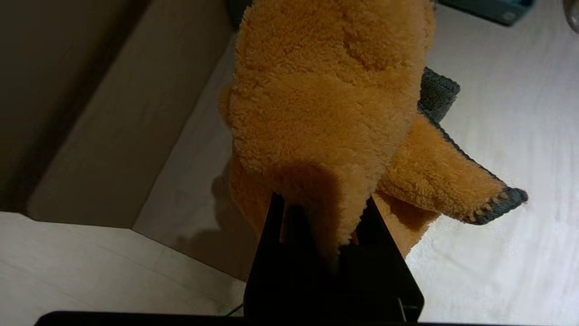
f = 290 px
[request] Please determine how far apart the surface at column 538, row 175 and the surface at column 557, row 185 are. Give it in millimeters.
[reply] about 23 mm
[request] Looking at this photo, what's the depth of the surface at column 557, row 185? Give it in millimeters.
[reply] about 356 mm
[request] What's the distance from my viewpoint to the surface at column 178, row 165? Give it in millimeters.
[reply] about 396 mm
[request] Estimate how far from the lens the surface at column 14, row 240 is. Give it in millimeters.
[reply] about 383 mm
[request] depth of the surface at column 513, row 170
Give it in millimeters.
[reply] about 363 mm
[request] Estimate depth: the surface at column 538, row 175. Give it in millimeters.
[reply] about 360 mm
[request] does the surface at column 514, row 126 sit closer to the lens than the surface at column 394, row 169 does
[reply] no
